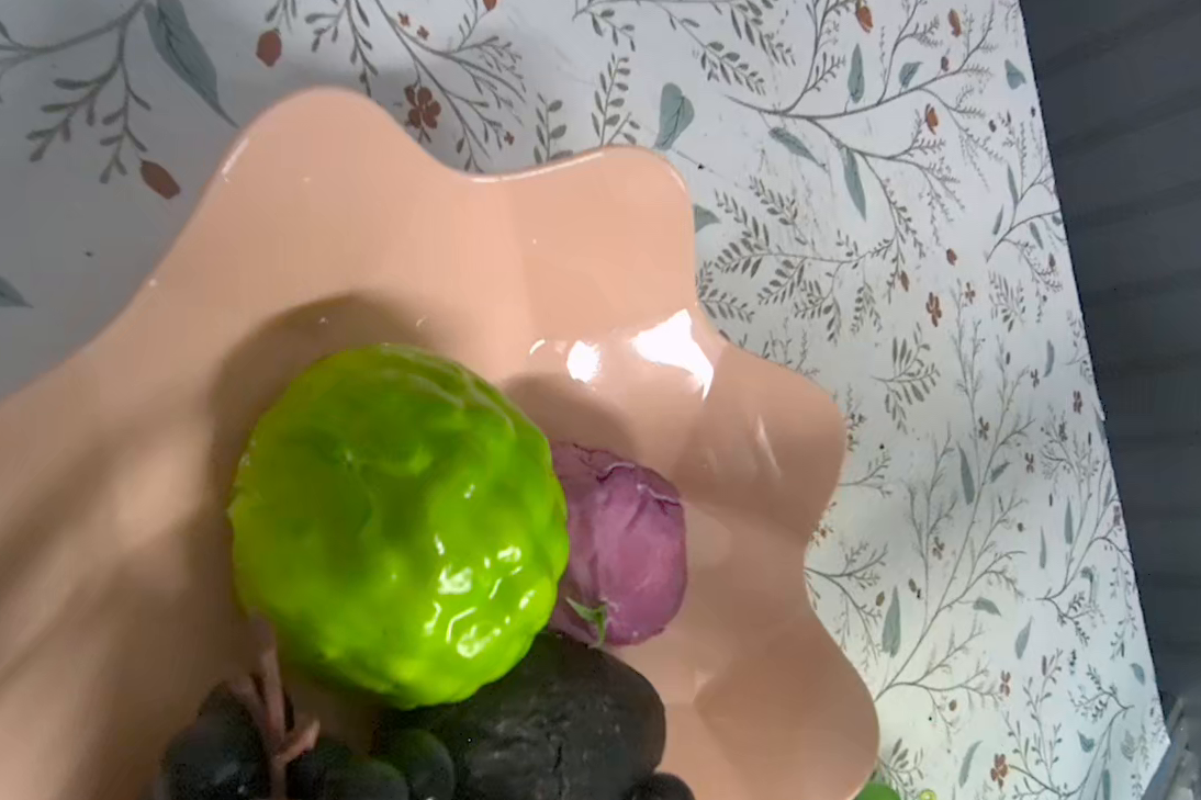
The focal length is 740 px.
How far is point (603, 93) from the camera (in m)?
0.279
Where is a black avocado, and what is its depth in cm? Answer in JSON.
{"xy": [554, 736], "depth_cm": 18.2}
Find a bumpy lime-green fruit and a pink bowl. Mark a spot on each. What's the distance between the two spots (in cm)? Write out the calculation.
Bumpy lime-green fruit: at (393, 504), depth ≈ 14.1 cm
Pink bowl: at (49, 627), depth ≈ 13.4 cm
Offset in the image plane ≈ 6.5 cm
Depth offset = 14.1 − 13.4 = 0.7 cm
Distance = √(offset in the image plane² + depth offset²) = √(6.5² + 0.7²) = 6.5 cm
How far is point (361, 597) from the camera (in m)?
0.140
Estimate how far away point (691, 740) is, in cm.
24.6
